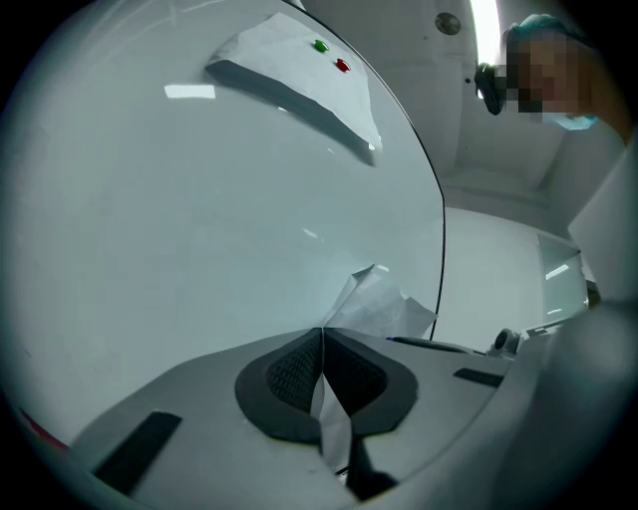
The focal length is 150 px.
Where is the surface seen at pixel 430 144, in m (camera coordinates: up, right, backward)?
(1.384, 1.377, -1.390)

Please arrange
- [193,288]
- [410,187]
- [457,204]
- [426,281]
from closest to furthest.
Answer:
1. [193,288]
2. [410,187]
3. [426,281]
4. [457,204]

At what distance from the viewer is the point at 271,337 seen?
0.085 meters

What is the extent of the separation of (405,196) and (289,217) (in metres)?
0.216

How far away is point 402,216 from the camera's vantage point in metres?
0.208

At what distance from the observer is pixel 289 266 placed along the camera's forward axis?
0.097 metres

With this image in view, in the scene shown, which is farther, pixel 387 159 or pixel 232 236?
pixel 387 159

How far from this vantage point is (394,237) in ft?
0.612

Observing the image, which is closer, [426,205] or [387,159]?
[387,159]

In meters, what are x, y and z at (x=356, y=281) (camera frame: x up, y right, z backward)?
(-0.025, 0.033, -0.137)

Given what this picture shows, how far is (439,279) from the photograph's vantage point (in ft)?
1.255

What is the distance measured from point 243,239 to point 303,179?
2.44 inches

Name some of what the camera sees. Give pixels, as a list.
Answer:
- paper [384,303]

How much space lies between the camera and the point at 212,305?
0.223 feet

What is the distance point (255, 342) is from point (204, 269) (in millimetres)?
50

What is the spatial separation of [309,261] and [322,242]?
0.061ft

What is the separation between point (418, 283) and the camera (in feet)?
0.808

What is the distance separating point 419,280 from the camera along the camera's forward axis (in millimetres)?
250
